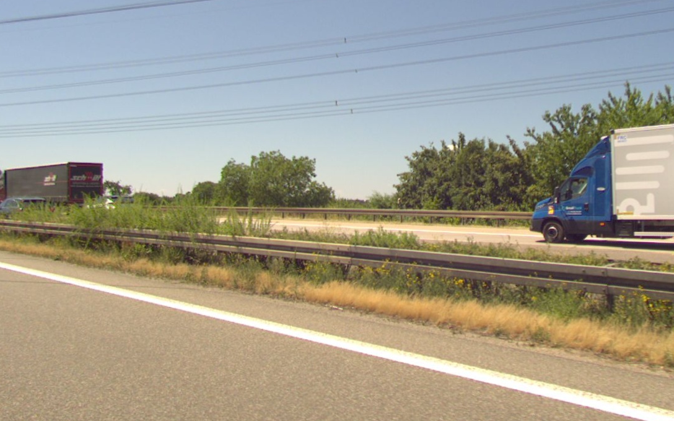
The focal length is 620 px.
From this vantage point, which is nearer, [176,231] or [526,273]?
[526,273]

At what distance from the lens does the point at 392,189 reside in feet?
124

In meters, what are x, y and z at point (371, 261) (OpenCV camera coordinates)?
(0.52, 0.73, 9.16)

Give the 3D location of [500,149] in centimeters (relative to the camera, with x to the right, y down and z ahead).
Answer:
(927, -335, 3422)

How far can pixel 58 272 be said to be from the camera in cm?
1228

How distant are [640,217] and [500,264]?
11.8 meters

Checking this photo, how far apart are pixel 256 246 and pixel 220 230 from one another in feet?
4.55

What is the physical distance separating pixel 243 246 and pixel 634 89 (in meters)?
27.1

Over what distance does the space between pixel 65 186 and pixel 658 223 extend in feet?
140

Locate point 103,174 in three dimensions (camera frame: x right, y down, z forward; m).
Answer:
(-17.03, -2.63, 46.80)

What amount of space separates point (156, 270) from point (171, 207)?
1570 mm

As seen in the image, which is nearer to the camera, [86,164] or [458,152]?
[458,152]

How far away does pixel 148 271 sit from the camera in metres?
12.3

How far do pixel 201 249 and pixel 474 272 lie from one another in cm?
651

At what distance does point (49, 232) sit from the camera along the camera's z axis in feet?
59.7

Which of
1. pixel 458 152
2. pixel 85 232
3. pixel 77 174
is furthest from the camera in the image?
pixel 77 174

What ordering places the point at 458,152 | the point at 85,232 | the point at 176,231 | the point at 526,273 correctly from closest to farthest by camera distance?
the point at 526,273, the point at 176,231, the point at 85,232, the point at 458,152

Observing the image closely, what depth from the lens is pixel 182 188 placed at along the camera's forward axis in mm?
13208

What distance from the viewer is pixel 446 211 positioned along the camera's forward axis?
113ft

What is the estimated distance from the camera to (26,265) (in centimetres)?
1398

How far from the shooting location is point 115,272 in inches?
505

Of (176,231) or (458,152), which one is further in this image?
(458,152)

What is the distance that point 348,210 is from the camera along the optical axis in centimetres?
3964
